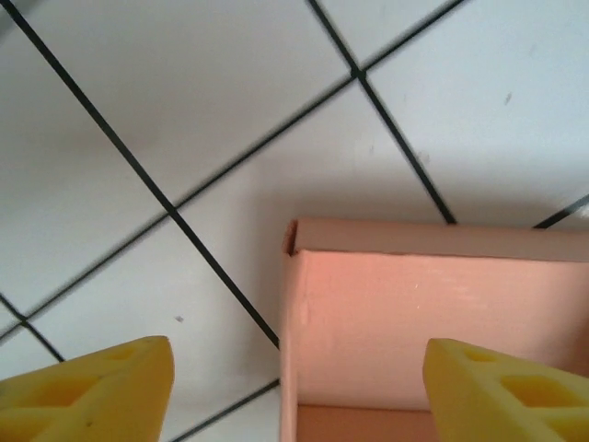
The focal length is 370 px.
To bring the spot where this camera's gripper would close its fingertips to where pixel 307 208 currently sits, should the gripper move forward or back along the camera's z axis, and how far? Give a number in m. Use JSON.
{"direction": "forward", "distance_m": 0.068}

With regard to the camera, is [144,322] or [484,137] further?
[144,322]

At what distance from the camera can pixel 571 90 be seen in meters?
0.145

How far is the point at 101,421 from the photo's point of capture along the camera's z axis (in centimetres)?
6.2

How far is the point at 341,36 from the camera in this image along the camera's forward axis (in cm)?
14.3

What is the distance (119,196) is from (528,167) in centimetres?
18.0

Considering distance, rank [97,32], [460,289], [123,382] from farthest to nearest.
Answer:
[460,289], [97,32], [123,382]

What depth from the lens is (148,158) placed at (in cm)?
15.9

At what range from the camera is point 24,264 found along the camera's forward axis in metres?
0.174

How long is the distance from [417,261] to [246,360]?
0.097m

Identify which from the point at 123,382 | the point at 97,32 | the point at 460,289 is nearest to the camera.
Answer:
the point at 123,382

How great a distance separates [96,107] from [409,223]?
14.4 centimetres

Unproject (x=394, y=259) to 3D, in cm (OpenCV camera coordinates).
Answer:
(4.6, 1.6, 16.6)

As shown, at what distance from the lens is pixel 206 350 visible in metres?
0.183

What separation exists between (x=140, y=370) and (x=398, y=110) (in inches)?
5.15

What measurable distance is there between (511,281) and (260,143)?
0.130 metres

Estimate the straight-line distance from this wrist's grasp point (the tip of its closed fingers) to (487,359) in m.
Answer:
0.044

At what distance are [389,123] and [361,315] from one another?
0.089m

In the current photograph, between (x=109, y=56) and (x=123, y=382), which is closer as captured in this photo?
(x=123, y=382)

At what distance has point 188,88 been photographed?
151 mm

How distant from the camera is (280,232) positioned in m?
0.165

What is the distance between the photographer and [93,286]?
0.577ft

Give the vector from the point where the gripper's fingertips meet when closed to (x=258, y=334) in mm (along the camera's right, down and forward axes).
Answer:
(-18, 21, 86)

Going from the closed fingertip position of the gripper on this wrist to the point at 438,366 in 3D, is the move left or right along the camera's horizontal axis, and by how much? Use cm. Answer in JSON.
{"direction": "right", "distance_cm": 3.3}

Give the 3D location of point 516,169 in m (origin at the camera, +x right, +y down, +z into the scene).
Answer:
(0.096, -0.023, 0.154)

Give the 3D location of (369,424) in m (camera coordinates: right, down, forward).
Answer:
(0.039, 0.102, 0.182)

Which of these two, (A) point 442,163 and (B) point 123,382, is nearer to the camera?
(B) point 123,382
